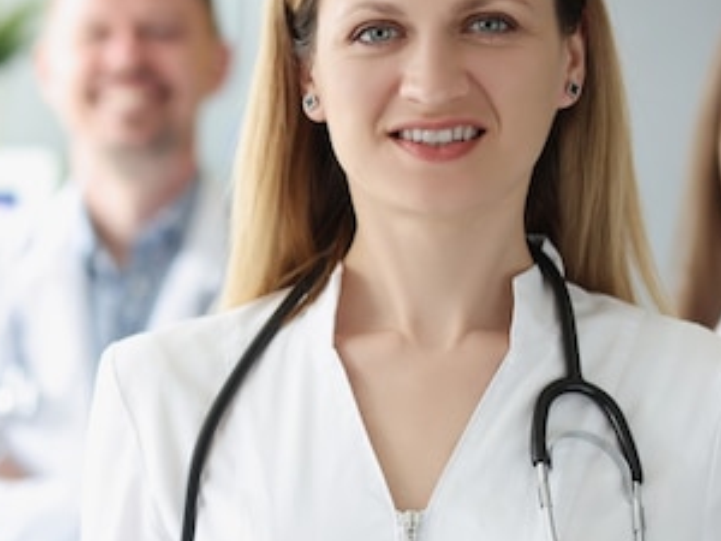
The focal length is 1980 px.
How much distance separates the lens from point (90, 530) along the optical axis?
154 cm

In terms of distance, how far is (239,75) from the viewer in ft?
16.5

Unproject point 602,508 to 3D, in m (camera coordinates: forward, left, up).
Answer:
(1.46, -0.18, -0.17)

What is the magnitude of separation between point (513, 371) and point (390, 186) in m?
0.17

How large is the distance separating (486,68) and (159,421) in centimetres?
37

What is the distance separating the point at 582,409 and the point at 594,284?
0.61 ft

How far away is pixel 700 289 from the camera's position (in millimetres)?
2807

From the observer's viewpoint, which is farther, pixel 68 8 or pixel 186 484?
pixel 68 8

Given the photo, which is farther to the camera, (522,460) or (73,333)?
(73,333)

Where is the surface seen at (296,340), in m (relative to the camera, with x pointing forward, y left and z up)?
(1.57, 0.05, -0.06)

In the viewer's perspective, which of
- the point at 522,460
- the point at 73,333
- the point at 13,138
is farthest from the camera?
the point at 13,138

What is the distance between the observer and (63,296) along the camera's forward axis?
3.06m

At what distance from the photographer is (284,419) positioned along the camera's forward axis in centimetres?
152

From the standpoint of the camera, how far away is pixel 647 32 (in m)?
4.18

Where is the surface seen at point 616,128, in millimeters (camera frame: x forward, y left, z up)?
(1618, -206, 114)

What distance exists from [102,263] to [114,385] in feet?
5.22

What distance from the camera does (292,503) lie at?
1.48 meters

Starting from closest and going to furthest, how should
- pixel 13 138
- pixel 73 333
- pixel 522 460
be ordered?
pixel 522 460, pixel 73 333, pixel 13 138

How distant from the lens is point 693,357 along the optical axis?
59.4 inches

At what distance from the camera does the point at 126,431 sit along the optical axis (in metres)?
1.53

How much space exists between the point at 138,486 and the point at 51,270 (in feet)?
5.29

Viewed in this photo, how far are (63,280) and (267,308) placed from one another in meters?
1.50
